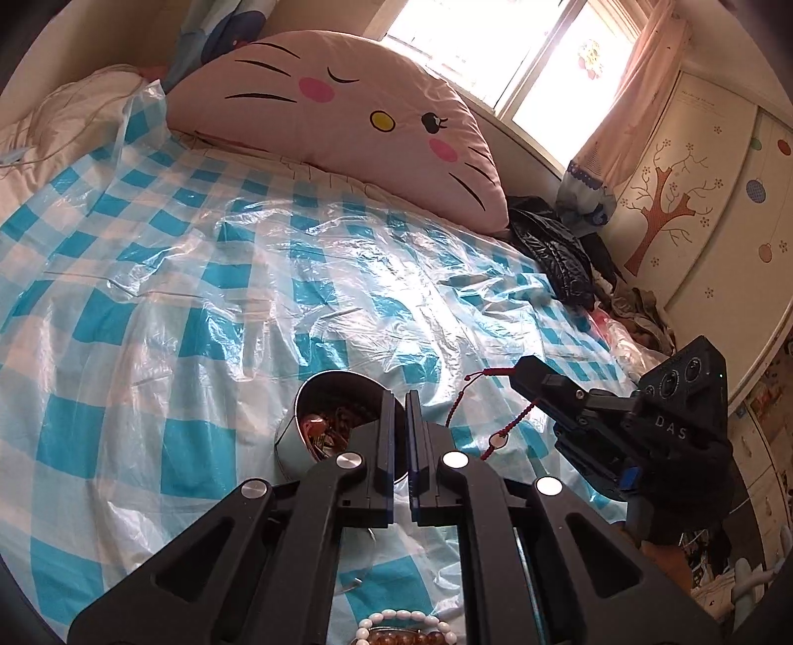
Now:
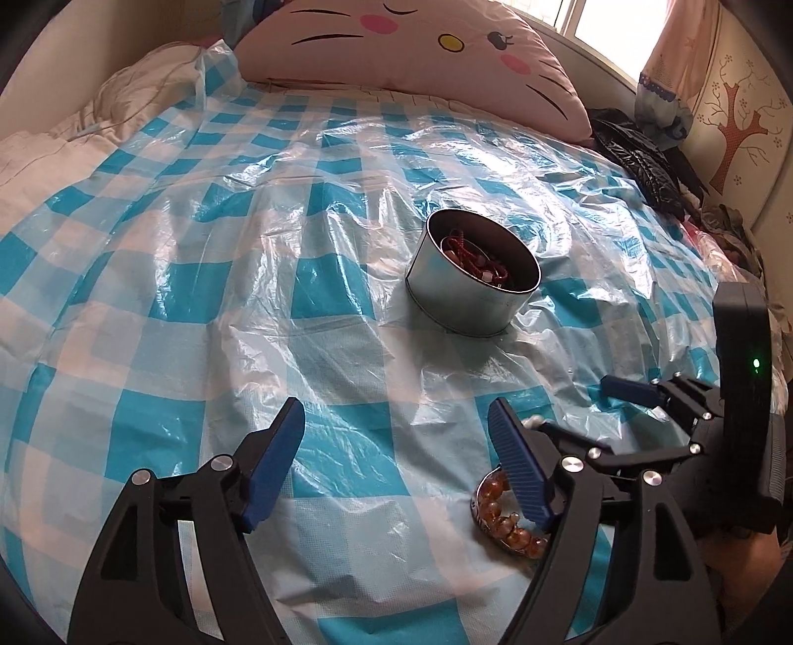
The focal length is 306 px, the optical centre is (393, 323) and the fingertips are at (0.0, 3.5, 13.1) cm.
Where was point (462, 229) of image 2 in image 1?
[338, 390]
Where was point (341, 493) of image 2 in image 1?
out of view
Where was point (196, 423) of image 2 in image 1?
[97, 582]
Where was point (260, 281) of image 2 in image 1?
[130, 448]
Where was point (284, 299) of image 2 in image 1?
[154, 470]
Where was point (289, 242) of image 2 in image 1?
[158, 395]
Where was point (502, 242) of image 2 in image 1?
[379, 403]
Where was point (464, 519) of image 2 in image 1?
out of view
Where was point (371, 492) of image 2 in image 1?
out of view
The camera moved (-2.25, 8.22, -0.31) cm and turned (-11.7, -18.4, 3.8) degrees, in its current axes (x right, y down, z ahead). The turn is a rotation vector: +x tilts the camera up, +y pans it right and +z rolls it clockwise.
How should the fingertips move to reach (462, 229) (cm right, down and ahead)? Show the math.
Same point in image 1: (338, 390)
Lens distortion: small
With the camera's turn undone = (338, 390) rotated by (11.7, 18.4, -3.8) degrees = (440, 326)
Shift in y = 326 - 229 = 97 px
Pixels from centre = 326 - 323 = 3 px
Depth = (focal length × move down - pixels from centre × move ahead) / shift = (306 × 8.22 - 3 × (-0.31)) / 97 = (2515.32 - (-0.93)) / 97 = 2516.25 / 97 = 25.9 cm
Right of the camera ≈ 6.1 cm
Down from the camera ≈ -8.3 cm
Offset = (right, down, depth) - fingertips = (6.1, -8.3, 25.9) - (0.0, 3.5, 13.1) = (6.1, -11.8, 12.8) cm
Between the fingers? no
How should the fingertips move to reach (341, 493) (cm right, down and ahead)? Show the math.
Same point in image 1: out of view, so can't triangulate
Estimated depth ≈ 11.2 cm
Right of the camera ≈ -2.2 cm
Down from the camera ≈ 7.1 cm
Offset = (right, down, depth) - fingertips = (-2.2, 7.1, 11.2) - (0.0, 3.5, 13.1) = (-2.2, 3.6, -1.9) cm
Between the fingers? no
